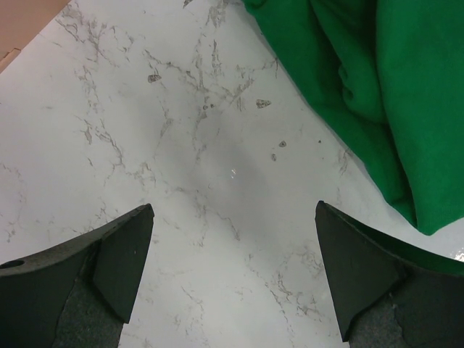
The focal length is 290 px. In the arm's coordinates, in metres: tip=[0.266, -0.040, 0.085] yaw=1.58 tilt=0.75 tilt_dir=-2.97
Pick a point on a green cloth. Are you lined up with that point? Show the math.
Green cloth: pixel (375, 65)
Going straight down, the gripper lands at: (248, 185)
Gap right in the image ≈ 0.077 m
Gap up in the image ≈ 0.078 m
Image right, in the arm's axes = (cos(yaw), sin(yaw)) = (cos(1.58), sin(1.58)) = (-0.009, 1.000)
Image up, in the arm's axes = (-sin(yaw), cos(yaw)) = (-1.000, -0.009)
Move = gap right × image right + gap up × image up = 0.077 × (-0.009, 1.000) + 0.078 × (-1.000, -0.009) = (-0.079, 0.076) m
New position = tip + move = (0.266, -0.040) + (-0.079, 0.076) = (0.187, 0.036) m
Length of the move = √((-0.079)² + 0.076²) = 0.110 m
Lined up (within 0.02 m)? 0.110 ≥ 0.02, so no
